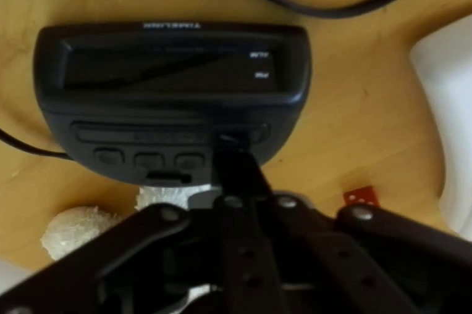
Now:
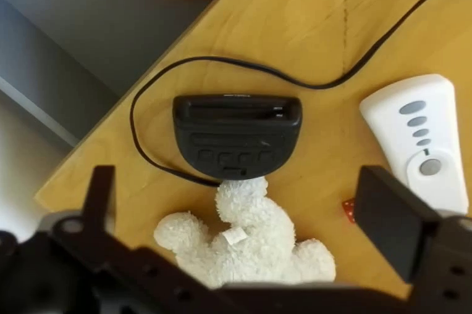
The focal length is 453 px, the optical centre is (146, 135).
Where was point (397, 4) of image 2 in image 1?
out of view
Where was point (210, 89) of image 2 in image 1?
[105, 16]
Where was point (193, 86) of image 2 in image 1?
[70, 7]
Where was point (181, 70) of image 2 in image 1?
out of view
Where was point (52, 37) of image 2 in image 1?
out of view
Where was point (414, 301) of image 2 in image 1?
on the gripper
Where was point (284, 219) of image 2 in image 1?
hidden
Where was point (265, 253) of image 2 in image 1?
hidden
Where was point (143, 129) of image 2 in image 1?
out of view
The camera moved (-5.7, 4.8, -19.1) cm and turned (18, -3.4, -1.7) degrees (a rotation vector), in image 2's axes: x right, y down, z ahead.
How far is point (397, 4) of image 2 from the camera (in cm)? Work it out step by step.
Match in image 1: out of view, so can't triangulate
Depth ≈ 32.7 cm
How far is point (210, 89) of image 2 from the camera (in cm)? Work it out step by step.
Match in image 1: (105, 16)
Lens distortion: small
With the camera's turn undone = (105, 16) rotated by (-18, 3.4, 1.7) degrees = (134, 160)
Shift in x = 134 - 210 = -76 px
Pixels from centre = 134 - 146 = -12 px
Depth = (focal length * move right - pixels from centre * move ahead) / shift = (453 * (-5.7) - (-12) * (-19.1)) / (-76) = (-2582.1 - 229.2) / (-76) = -2811.3 / (-76) = 37.0 cm
